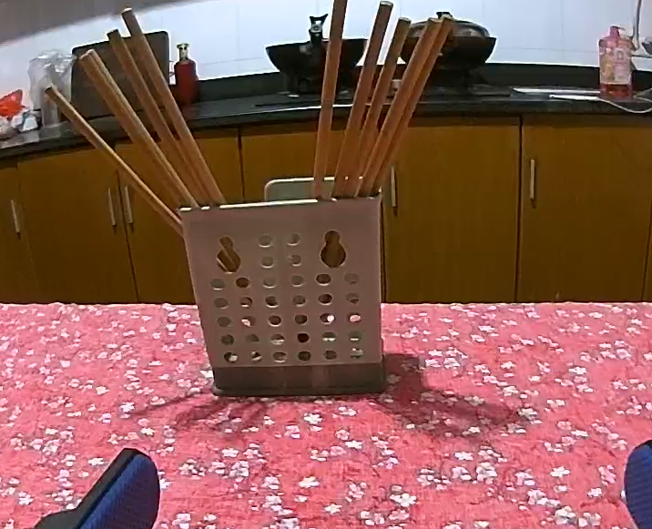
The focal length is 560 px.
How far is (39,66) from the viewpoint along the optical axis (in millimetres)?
1895

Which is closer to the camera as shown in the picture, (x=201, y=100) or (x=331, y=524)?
(x=331, y=524)

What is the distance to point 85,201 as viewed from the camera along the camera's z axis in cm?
157.1

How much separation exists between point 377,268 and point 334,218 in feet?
0.144

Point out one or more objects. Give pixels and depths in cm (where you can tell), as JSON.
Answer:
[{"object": "perforated beige plastic holder", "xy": [295, 298], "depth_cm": 37.5}, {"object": "splayed brown wooden chopsticks", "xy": [158, 116]}]

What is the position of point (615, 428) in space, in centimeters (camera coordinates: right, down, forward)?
(18.5, 10.6, 31.8)

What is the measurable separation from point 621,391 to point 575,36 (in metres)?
1.849

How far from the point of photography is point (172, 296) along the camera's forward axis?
1648 mm

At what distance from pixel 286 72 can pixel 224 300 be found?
140.7cm

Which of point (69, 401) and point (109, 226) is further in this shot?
point (109, 226)

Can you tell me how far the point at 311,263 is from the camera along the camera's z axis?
362 millimetres

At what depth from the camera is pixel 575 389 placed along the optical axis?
14.51 inches

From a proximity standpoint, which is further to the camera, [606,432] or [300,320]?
[300,320]

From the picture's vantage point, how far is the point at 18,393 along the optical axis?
41.4 cm

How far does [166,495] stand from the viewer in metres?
0.300

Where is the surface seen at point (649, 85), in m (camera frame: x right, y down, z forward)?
(1.200, -0.699, 1.793)

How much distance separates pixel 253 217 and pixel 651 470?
11.42 inches

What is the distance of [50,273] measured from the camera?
1660mm
